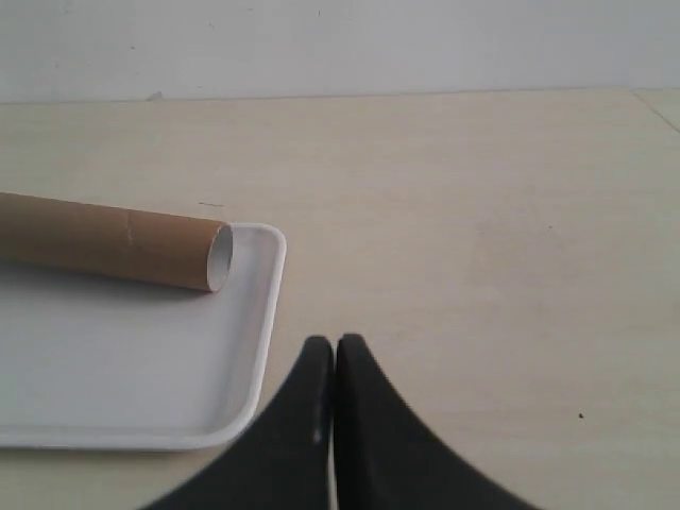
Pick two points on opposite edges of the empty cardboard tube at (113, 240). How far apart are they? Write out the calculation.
True size ≈ 4.9 cm
Opposite edges: (109, 277), (118, 208)
Apparent size = √((118 - 109)² + (277 - 208)²) = 70 px
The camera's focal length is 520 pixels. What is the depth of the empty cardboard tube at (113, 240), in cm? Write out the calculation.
Depth = focal length × true size / apparent size = 520 × 4.9 / 70 = 36.4 cm
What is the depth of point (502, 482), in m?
0.26
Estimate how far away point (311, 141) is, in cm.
56.7
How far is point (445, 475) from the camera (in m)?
0.07
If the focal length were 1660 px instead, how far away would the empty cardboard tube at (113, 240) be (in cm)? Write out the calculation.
Depth = focal length × true size / apparent size = 1660 × 4.9 / 70 = 116.2 cm
